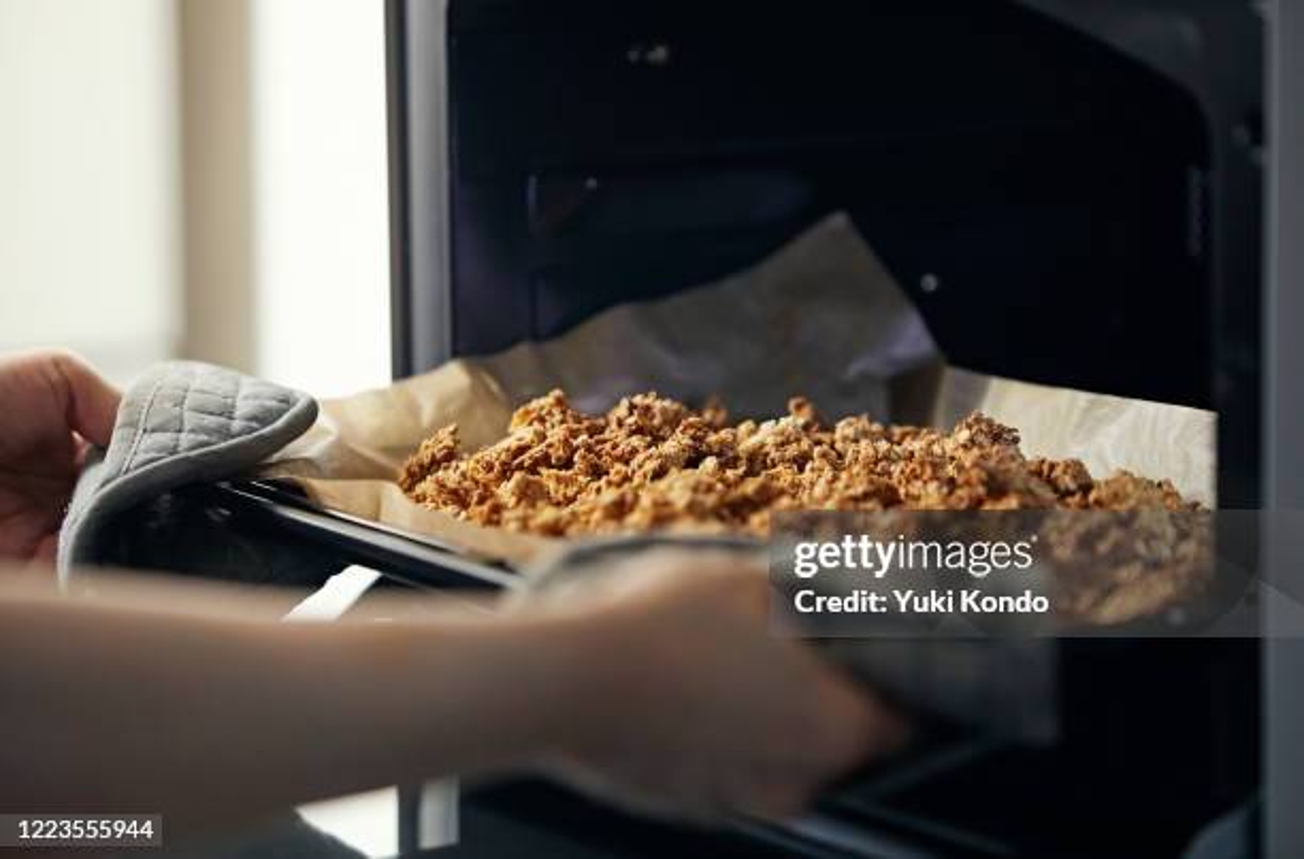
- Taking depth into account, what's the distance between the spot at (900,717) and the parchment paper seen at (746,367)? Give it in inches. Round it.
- 17 in
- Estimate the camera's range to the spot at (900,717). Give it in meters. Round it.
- 0.62 m
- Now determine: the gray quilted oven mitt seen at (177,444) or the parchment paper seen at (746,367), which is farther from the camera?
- the parchment paper
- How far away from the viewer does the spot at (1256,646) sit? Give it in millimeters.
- 659 mm
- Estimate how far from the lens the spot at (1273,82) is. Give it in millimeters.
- 660 mm
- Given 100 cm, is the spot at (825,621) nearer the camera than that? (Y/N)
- Y
